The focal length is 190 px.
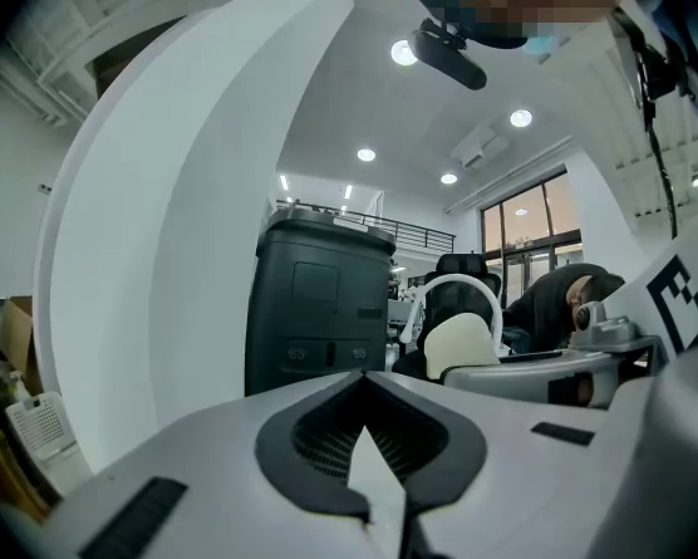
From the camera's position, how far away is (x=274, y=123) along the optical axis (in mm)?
276

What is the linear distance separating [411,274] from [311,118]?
221.82 inches

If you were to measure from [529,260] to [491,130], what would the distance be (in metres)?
3.490

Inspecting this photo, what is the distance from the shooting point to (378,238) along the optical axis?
0.679 m

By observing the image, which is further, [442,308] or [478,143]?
[478,143]

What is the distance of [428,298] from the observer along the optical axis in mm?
1218

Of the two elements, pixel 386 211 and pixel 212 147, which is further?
pixel 386 211

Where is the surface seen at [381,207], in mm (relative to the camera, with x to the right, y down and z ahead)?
(1049, -2400, 6025)

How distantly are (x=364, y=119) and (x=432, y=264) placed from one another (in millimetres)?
4872

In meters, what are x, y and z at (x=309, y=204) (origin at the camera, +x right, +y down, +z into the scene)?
(-1.308, -2.460, 5.918)

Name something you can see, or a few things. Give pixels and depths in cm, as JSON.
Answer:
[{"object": "soap", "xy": [461, 343], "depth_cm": 11.0}]

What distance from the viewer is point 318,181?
19.045 ft

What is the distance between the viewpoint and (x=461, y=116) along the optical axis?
3.167 metres

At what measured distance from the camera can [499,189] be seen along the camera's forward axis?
431.4 centimetres

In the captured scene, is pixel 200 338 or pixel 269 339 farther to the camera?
pixel 269 339

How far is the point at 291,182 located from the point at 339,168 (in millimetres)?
1626

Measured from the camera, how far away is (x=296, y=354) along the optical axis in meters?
0.577

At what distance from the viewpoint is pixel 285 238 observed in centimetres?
60.3
